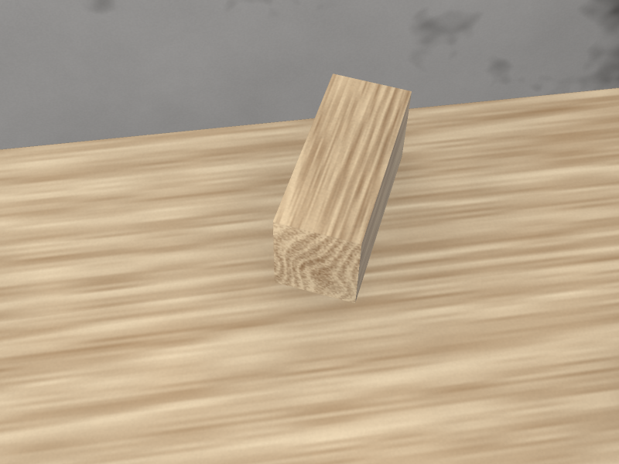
The point at column 186, row 431 lies at a distance from the block at column 340, row 188 of about 7 cm.
Seen from the camera, the block at column 340, row 188 lies at a depth of 25 cm.
The range from the camera to the point at column 586, row 424 is 24 cm.
The real-world distance between the point at column 381, row 191 and the point at column 188, row 330 is approximately 7 cm.
Measured from the camera, the point at column 289, row 254 is 25 cm away.
Judging by eye, the point at column 186, row 431 is 24 cm from the camera.
